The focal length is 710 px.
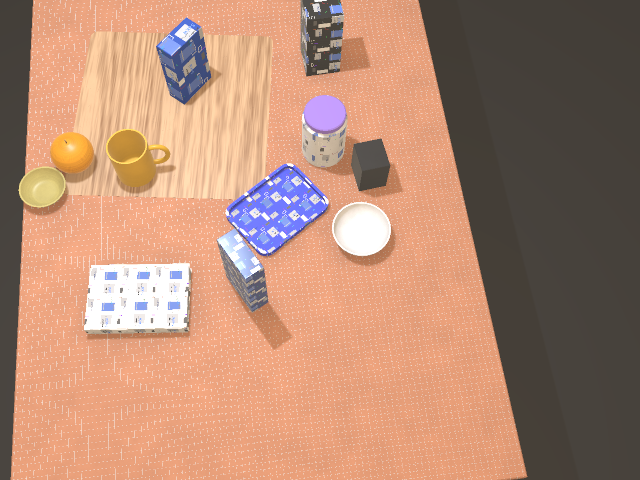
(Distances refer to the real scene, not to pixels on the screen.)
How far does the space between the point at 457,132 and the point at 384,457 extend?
146.3 cm

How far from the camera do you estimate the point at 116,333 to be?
1315 millimetres

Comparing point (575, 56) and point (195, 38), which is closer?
point (195, 38)

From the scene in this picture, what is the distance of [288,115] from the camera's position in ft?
4.97

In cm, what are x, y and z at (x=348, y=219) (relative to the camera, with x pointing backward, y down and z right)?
(-141.2, -4.1, 5.6)

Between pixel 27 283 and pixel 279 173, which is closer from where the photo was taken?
pixel 27 283

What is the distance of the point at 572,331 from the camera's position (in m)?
2.17

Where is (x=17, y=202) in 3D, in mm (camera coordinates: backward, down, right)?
(-2300, -121, -974)

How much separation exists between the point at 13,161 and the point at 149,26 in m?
1.01

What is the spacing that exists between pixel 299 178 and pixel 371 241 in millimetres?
199

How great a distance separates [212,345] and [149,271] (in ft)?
0.60

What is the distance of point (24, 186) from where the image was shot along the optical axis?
1.41m

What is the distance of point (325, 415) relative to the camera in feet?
4.15

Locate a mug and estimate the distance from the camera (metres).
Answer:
(131, 150), 1.450 metres

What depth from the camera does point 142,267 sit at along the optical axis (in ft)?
4.40

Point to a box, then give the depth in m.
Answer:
(243,270), 1.179 m

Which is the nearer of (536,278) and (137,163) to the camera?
(137,163)

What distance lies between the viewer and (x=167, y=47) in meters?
1.38

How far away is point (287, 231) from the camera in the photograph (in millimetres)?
1403
